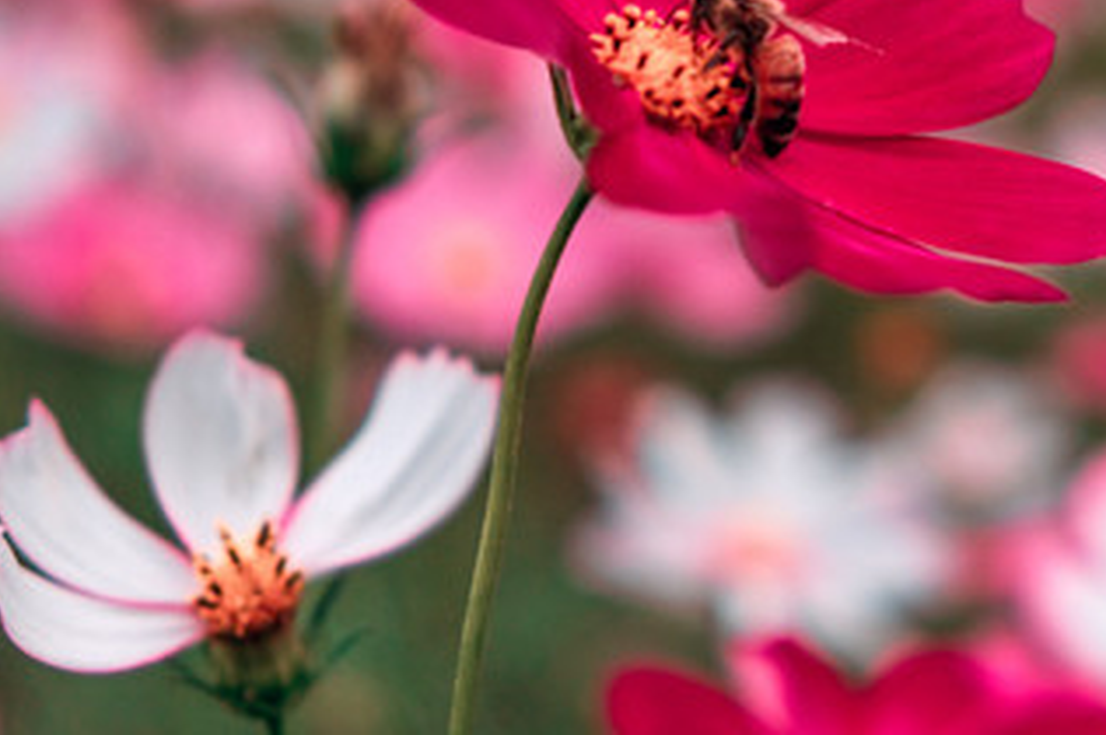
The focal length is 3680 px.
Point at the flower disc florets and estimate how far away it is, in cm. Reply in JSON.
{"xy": [670, 68], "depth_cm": 27.6}
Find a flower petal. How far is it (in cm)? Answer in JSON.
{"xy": [960, 197], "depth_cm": 26.7}
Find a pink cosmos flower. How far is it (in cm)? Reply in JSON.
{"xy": [673, 68], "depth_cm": 27.6}
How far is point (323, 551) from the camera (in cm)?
26.2
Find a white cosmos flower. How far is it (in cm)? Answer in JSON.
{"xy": [218, 505], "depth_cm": 26.6}
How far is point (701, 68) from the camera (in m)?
0.274
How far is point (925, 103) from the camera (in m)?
0.277
